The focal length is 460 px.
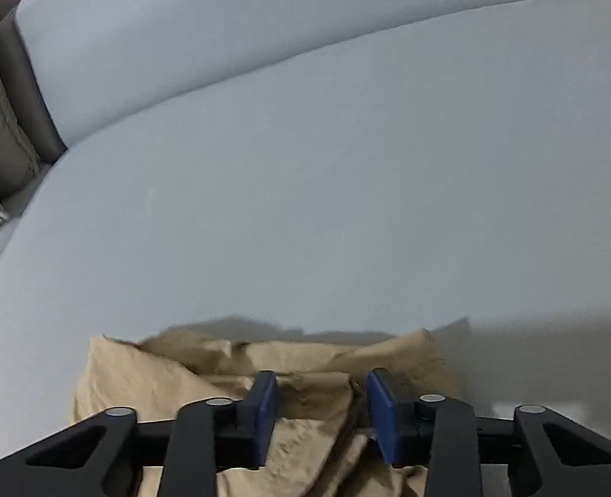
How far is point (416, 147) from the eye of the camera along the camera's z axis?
0.964ft

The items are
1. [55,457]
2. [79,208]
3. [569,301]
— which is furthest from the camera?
[79,208]

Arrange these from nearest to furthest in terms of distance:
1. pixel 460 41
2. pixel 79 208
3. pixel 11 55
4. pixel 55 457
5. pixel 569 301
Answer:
pixel 55 457 → pixel 569 301 → pixel 460 41 → pixel 79 208 → pixel 11 55

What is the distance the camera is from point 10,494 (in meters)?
0.05

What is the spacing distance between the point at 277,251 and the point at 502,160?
0.15 metres

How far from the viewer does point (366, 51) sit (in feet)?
1.29

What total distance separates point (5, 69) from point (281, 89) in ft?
1.86

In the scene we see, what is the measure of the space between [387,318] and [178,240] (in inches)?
7.50

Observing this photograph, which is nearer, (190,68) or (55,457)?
(55,457)

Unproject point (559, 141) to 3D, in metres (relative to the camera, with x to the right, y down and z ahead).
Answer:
(0.154, -0.067, 0.244)

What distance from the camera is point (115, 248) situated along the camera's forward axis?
39.0 cm

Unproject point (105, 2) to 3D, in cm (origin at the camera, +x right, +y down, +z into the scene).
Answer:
(-27.0, -33.1, 50.9)

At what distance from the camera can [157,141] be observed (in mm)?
474

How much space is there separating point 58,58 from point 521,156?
664 mm

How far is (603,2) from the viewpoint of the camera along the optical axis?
0.30 m

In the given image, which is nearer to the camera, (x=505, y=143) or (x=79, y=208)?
(x=505, y=143)

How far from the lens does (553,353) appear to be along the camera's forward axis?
0.18 meters

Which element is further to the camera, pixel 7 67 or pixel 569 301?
pixel 7 67

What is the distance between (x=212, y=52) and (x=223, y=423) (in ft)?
1.64

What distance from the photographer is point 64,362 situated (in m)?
0.34

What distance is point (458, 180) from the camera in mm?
262

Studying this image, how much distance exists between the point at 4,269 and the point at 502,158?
0.57 m

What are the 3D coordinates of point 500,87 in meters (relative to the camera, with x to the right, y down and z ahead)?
(0.138, -0.116, 0.292)
